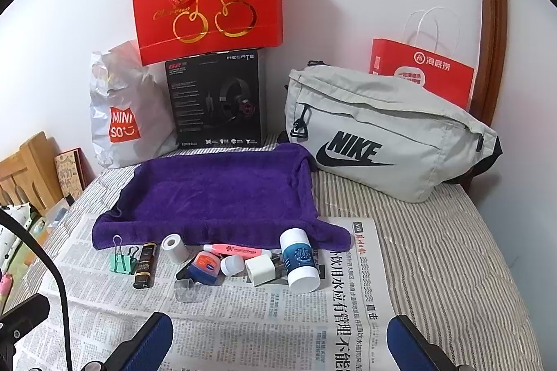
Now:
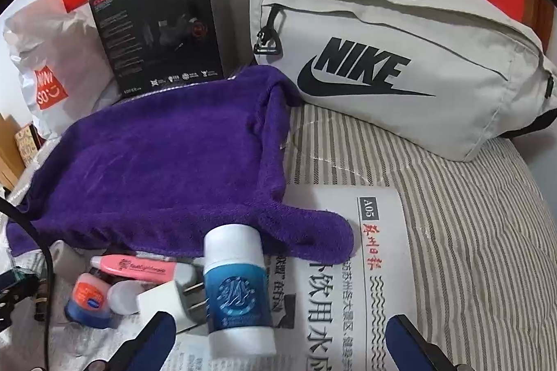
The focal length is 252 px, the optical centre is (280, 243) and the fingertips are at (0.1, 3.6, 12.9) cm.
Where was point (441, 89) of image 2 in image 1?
[400, 160]
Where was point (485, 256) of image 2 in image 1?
[427, 250]
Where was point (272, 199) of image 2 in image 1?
[315, 217]
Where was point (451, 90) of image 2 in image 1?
[406, 160]
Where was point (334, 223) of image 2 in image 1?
[343, 232]
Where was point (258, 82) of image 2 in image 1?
[291, 155]
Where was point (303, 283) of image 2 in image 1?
[327, 260]
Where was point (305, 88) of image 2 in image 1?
[321, 161]
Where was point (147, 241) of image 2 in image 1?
[239, 239]
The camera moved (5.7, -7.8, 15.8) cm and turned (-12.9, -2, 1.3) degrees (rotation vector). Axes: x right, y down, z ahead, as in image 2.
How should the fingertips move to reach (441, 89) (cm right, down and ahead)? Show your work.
Match in image 1: (400, 160)
Lens distortion: too large to triangulate
Estimated depth ≈ 16.3 cm
Right of the camera ≈ 14.6 cm
Down from the camera ≈ -14.0 cm
Offset = (right, down, depth) - fingertips = (14.6, -14.0, 16.3) - (0.1, 3.6, 12.9) = (14.5, -17.6, 3.4) cm
If I closed now, would that point be between the fingertips? no
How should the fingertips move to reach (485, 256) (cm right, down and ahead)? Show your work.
Match in image 1: (427, 250)
Lens distortion: noticeable, but triangulation still works here
Corrected for the turn = (427, 250) rotated by (12.9, 2, -1.3) degrees = (442, 188)
Parallax in y = 188 - 256 = -68 px
Pixels from centre = 188 - 243 = -55 px
Depth = (focal length * move down - pixels from centre * move ahead) / parallax = (252 * (-7.8) - (-55) * 15.8) / (-68) = (-1965.6 - (-869)) / (-68) = -1096.6 / (-68) = 16.1 cm
Right of the camera ≈ 17.3 cm
Down from the camera ≈ 1.1 cm
Offset = (right, down, depth) - fingertips = (17.3, 1.1, 16.1) - (0.1, 3.6, 12.9) = (17.2, -2.5, 3.2) cm
If I closed now, would that point be between the fingertips? no
